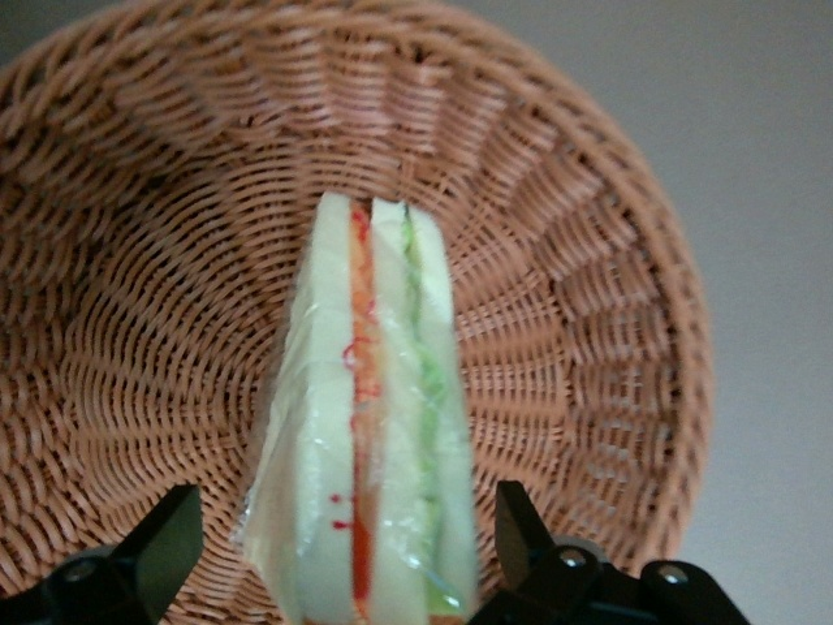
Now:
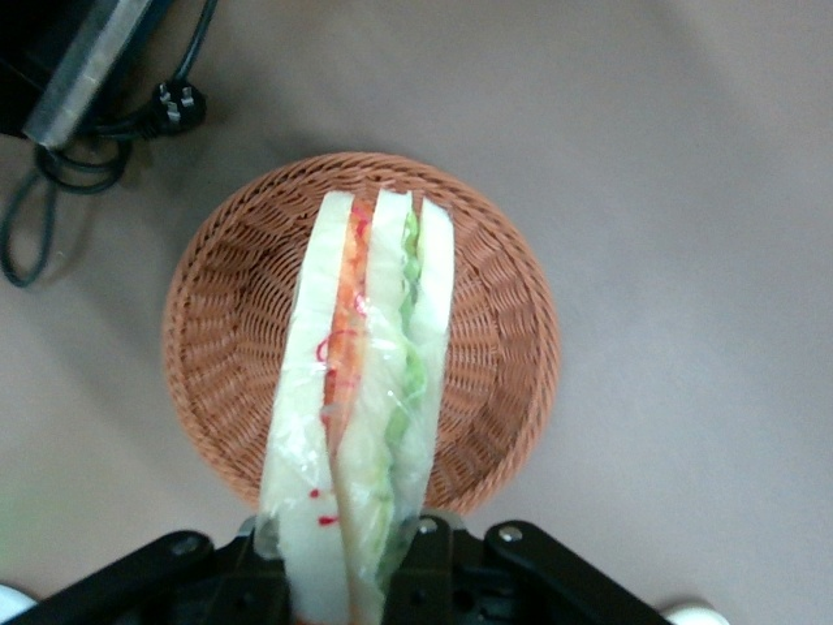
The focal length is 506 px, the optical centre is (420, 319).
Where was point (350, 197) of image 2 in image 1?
moved
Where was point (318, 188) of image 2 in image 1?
[287, 56]
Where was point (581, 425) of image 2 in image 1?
hidden
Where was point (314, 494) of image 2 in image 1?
moved
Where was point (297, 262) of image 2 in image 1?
[217, 211]
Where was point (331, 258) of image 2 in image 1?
moved
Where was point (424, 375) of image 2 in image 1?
moved
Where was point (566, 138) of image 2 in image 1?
[728, 88]
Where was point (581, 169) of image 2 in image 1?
[741, 145]
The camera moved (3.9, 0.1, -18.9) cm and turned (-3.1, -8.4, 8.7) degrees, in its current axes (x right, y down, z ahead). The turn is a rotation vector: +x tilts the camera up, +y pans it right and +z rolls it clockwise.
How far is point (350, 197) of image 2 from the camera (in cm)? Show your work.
In image 1: it moved, so can't triangulate
Depth ≈ 13.2 cm
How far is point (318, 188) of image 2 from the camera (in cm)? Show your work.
In image 1: (287, 56)
Lens distortion: small
Corrected for the turn = (287, 56) rotated by (3.1, 8.4, -8.7) degrees = (321, 48)
Parallax in y = 48 - 188 = -140 px
Pixels from centre = 48 - 319 = -271 px
Depth = (focal length · move down - pixels from centre · move ahead) / parallax = (506 · 0.1 - (-271) · (-18.9)) / (-140) = (50.6 - 5121.9) / (-140) = -5071.3 / (-140) = 36.2 cm
